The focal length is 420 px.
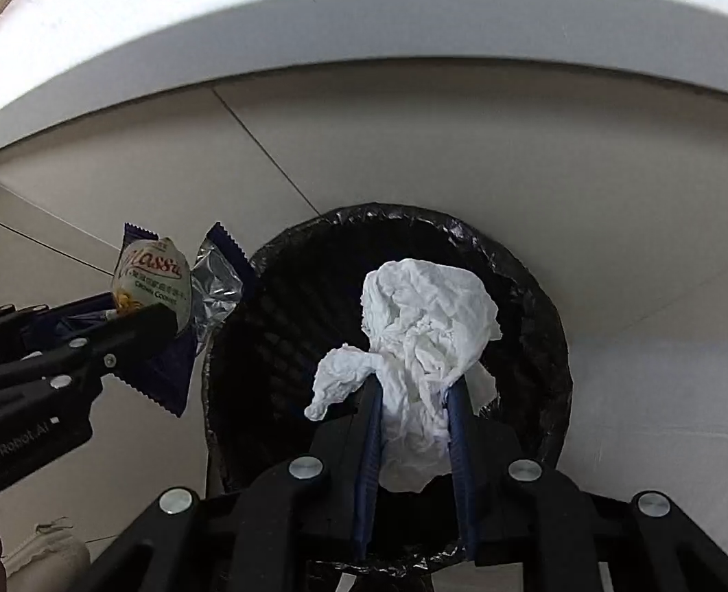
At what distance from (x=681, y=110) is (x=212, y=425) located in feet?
1.226

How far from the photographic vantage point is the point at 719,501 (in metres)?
0.638

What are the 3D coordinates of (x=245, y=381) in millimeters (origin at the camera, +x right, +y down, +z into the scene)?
(-105, 75, 360)

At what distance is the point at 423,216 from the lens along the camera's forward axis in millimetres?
300

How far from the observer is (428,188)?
27.7cm

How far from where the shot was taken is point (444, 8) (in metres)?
0.112

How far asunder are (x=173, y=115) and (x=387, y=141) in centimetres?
13.8

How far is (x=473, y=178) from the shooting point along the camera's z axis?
0.830 feet

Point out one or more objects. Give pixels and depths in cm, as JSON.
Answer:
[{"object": "crumpled white tissue", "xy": [423, 338], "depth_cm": 11.8}]

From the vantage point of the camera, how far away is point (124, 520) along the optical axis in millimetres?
630

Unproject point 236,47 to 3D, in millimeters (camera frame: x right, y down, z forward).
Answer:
(-54, -97, 142)

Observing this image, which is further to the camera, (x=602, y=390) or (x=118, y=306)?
(x=602, y=390)

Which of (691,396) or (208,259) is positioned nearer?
(208,259)

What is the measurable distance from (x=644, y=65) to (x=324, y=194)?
0.813ft

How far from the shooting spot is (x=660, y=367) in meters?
0.744

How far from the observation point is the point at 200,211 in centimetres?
39.5

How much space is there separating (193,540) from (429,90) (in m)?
0.193

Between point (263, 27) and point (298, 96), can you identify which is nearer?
point (263, 27)
